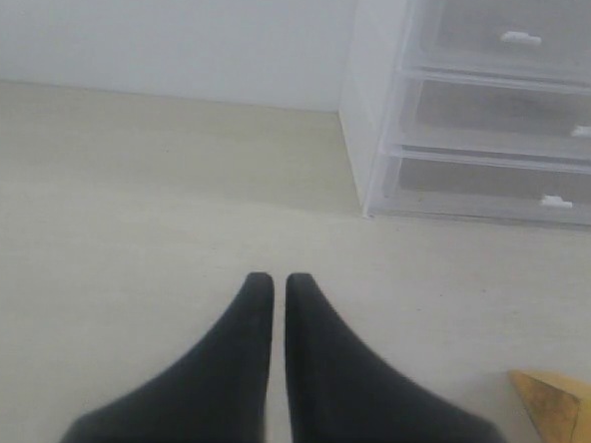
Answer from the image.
distance camera to the surface at (295, 62): 25.2 inches
range to the surface at (20, 175): 18.9 inches
depth reading for the surface at (288, 91): 26.1 inches
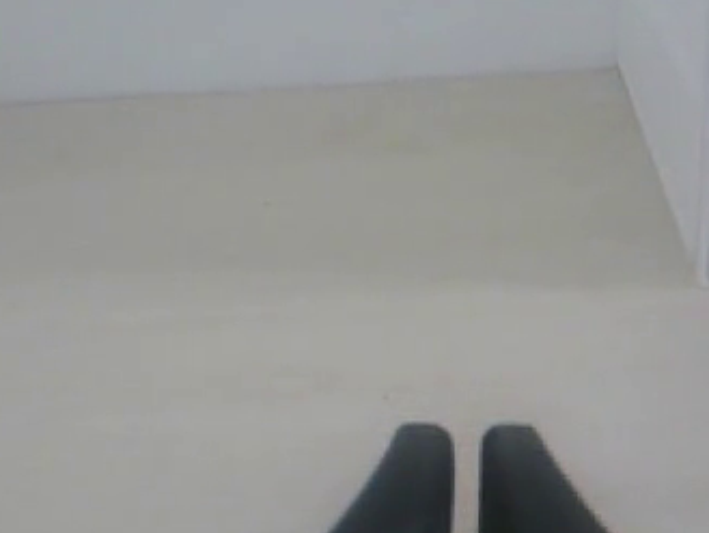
distance camera to the surface at (149, 165): 24.7 inches
range to the surface at (660, 333): 17.1 inches
depth reading for the surface at (281, 93): 27.3 inches
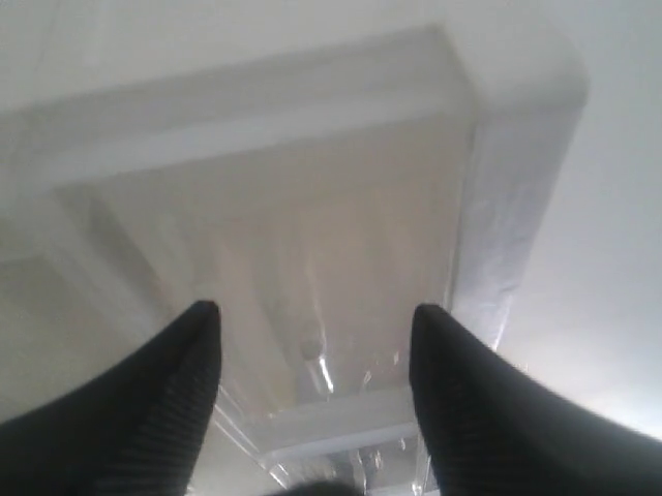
distance camera to the surface at (54, 431): 2.5 inches
range to the surface at (414, 372): 4.7 inches
depth reading for the surface at (190, 462): 3.8 inches
